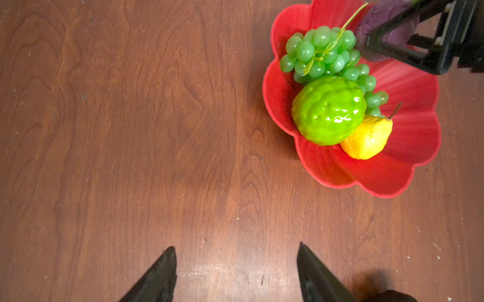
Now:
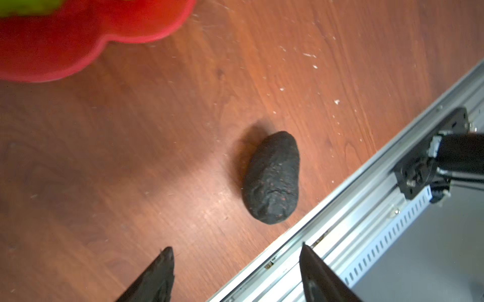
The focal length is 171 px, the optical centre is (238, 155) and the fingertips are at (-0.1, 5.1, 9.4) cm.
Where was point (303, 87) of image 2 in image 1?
[425, 267]
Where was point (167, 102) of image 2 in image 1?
[334, 215]
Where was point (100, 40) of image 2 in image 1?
[353, 182]
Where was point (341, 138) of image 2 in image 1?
out of view
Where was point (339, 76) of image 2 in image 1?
[456, 278]
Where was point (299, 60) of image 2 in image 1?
[428, 245]
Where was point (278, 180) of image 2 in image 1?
out of view
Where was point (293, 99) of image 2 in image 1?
[414, 271]
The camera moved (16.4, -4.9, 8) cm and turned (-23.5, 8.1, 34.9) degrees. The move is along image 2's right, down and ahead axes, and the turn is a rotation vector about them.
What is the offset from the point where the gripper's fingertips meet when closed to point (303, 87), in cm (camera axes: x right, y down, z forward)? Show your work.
Same point in image 1: (425, 267)
Lens distortion: small
With the camera's turn undone = (425, 267) rotated by (23.5, -8.1, -34.9) degrees = (380, 86)
Shift in x = 380 - 303 = 77 px
Pixels from centre = 380 - 238 = 142 px
Depth = (focal length * move right - pixels from centre * move ahead) / shift = (171 * 16.4 - 142 * 8) / 77 = (2804.4 - 1136) / 77 = 1668.4 / 77 = 21.7 cm
Right of the camera ≈ 8.3 cm
Down from the camera ≈ -8.0 cm
From the fingertips = (right, down, depth) - fingertips = (8.3, -8.0, 21.7) - (-0.1, 5.1, 9.4) = (8.4, -13.1, 12.3) cm
Is that point where the fingertips would close? no
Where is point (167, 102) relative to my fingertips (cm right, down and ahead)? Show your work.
Same point in image 1: (334, 215)
Lens distortion: small
With the camera's turn undone = (334, 215) rotated by (23.5, -8.1, -34.9) degrees = (301, 91)
Shift in x = 301 - 167 = 134 px
Pixels from centre = 301 - 238 = 63 px
Depth = (focal length * move right - pixels from centre * move ahead) / shift = (171 * 16.4 - 63 * 8) / 134 = (2804.4 - 504) / 134 = 2300.4 / 134 = 17.2 cm
Right of the camera ≈ -7.2 cm
Down from the camera ≈ -5.0 cm
From the fingertips = (right, down, depth) - fingertips = (-7.2, -5.0, 17.2) - (-0.1, 5.1, 9.4) = (-7.1, -10.1, 7.8) cm
Is that point where the fingertips would close? no
